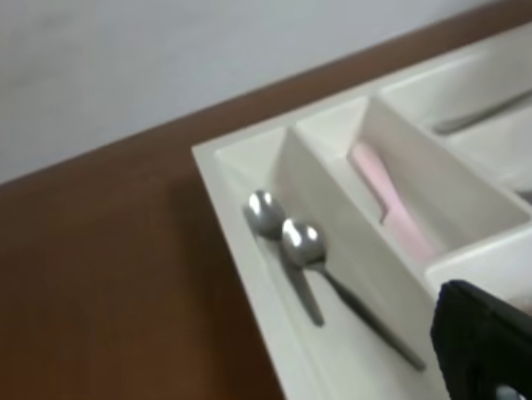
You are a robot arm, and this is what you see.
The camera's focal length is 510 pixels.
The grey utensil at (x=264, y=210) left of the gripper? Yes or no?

no

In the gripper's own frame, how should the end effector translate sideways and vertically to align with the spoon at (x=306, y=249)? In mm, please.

79 mm right, 168 mm down

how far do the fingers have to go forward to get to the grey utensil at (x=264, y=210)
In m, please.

0.27 m

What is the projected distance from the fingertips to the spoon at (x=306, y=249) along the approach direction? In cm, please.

22 cm

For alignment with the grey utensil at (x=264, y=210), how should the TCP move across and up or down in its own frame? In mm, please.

54 mm right, 169 mm down

